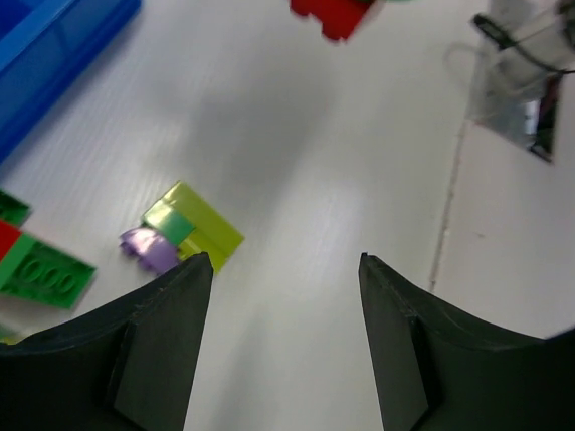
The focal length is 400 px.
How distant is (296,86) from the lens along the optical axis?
0.360m

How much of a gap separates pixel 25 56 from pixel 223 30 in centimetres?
16.6

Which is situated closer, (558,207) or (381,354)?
(381,354)

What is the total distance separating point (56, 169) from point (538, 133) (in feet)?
1.626

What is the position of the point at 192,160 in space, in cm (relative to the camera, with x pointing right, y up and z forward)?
(-7.6, 4.4, 31.8)

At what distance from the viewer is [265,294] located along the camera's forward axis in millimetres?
319

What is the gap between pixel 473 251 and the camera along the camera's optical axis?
15.38 inches

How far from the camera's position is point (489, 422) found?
0.180 feet

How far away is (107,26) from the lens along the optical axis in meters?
0.296

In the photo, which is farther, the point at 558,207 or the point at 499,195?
the point at 558,207

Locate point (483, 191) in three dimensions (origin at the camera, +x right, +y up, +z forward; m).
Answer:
(0.207, 0.026, 0.409)

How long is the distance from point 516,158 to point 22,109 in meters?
0.465

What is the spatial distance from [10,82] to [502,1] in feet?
1.721

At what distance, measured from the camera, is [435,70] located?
0.419 meters

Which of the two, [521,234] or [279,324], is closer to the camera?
[279,324]

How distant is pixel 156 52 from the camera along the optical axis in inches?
12.74

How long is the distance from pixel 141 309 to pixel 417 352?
6.3 centimetres

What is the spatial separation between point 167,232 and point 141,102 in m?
0.112

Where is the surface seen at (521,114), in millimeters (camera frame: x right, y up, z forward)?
(274, 119, 449)

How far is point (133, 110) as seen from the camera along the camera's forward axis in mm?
310

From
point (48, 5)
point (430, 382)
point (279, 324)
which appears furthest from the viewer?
point (279, 324)

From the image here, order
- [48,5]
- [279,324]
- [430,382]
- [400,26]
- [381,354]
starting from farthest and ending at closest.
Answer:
[400,26], [279,324], [48,5], [381,354], [430,382]

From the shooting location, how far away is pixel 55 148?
0.287 metres
